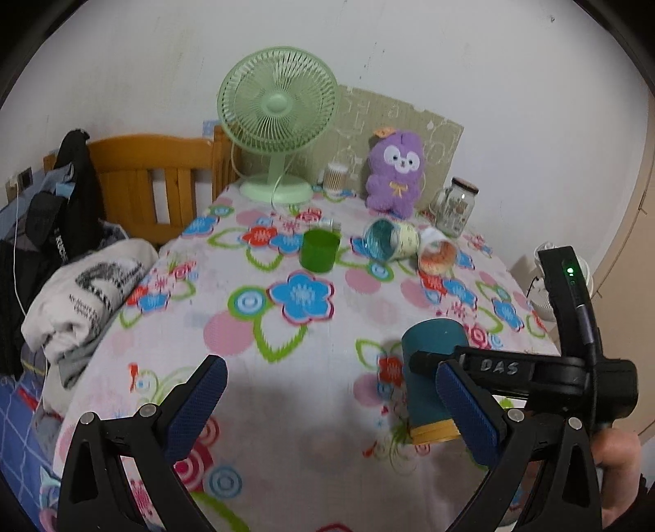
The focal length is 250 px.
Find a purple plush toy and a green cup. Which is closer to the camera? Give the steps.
Purple plush toy: at (396, 157), depth ~ 52.0 cm
Green cup: at (319, 248), depth ~ 32.8 cm
Depths: 32.8 < 52.0
Closer to the camera: green cup
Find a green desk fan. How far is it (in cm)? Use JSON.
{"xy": [278, 96], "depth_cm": 32.2}
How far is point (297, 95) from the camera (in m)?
0.33
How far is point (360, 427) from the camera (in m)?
0.20
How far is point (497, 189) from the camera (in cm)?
61.9
